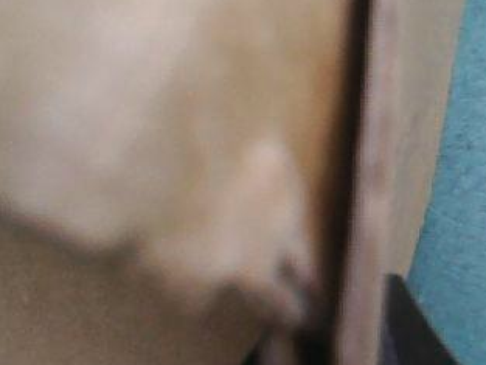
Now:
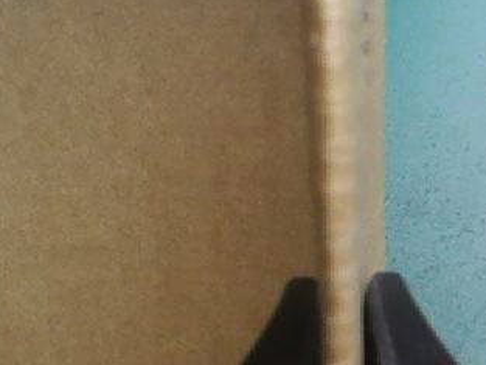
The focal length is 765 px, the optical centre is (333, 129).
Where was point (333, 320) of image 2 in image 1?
moved
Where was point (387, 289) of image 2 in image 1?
on the gripper
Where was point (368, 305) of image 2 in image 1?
on the gripper
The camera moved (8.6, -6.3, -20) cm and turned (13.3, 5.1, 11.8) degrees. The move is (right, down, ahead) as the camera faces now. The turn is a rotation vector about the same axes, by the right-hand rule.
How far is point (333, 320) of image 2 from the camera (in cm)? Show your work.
Same point in image 1: it moved, so can't triangulate
Depth by eye ≈ 9.9 cm
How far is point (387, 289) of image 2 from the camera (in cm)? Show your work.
Same point in image 1: it moves with the camera, so can't triangulate
Depth by eye ≈ 11.2 cm
